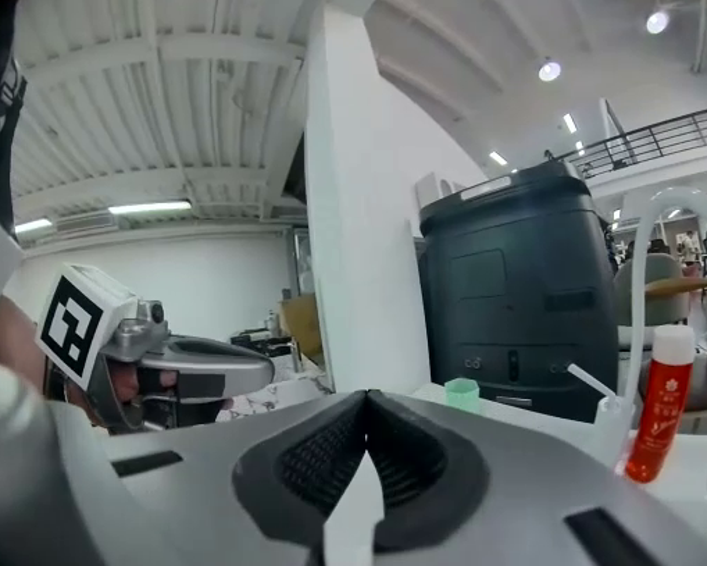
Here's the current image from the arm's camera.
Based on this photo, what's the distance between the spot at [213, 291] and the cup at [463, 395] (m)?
Approx. 4.09 meters.
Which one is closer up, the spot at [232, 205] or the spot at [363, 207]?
The spot at [363, 207].
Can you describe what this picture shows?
A wide-angle view over a gripper's dark jaws shows a white table with a small green cup and a red bottle with a white cap, a big dark case behind, and another hand-held gripper with a marker block at the left, in a bright white indoor space.
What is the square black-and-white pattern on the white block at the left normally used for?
It is a marker that lets a camera track the position and orientation of whatever it is attached to.
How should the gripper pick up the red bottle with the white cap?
Grip it gently around its red body, keep it upright, and avoid pulling on the cap.
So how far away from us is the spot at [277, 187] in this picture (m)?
Approx. 2.63 meters.
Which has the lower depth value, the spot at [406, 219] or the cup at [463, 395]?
The cup at [463, 395].
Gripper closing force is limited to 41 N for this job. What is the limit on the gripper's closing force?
41 N
